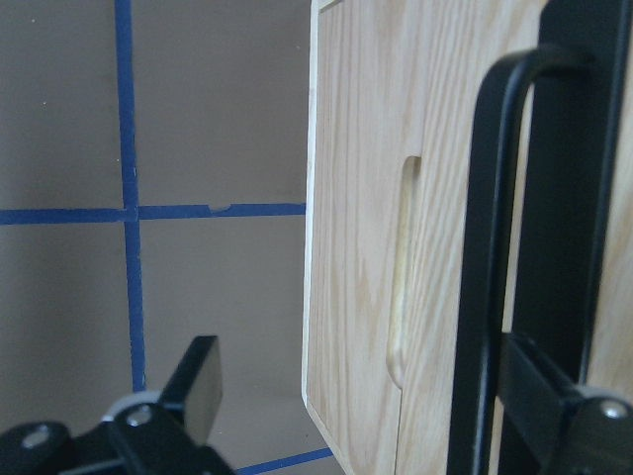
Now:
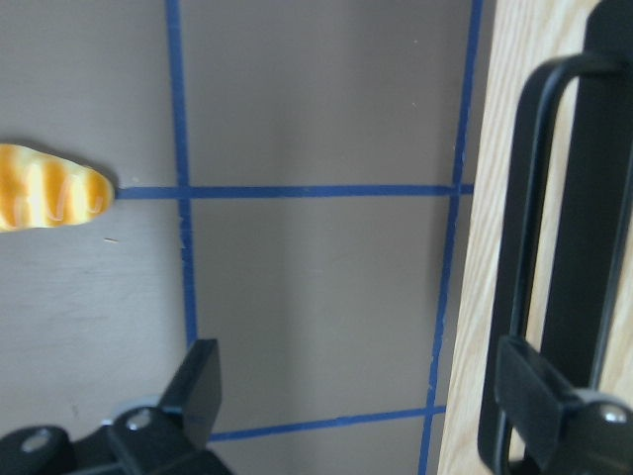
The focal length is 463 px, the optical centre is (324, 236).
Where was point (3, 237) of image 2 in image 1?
out of view
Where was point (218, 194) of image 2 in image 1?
out of view
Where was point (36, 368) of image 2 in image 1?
out of view
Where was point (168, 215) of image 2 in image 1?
out of view
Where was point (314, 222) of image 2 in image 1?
out of view
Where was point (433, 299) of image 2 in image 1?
[124, 354]
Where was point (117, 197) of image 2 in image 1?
out of view
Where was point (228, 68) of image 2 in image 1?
out of view
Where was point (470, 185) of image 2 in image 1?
[153, 208]
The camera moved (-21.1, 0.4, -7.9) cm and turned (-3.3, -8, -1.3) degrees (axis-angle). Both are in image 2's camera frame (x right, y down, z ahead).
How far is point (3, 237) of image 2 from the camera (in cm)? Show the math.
In image 1: out of view, so can't triangulate
Depth: about 34.7 cm
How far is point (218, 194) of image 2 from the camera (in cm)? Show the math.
In image 1: out of view, so can't triangulate
Depth: about 37.5 cm
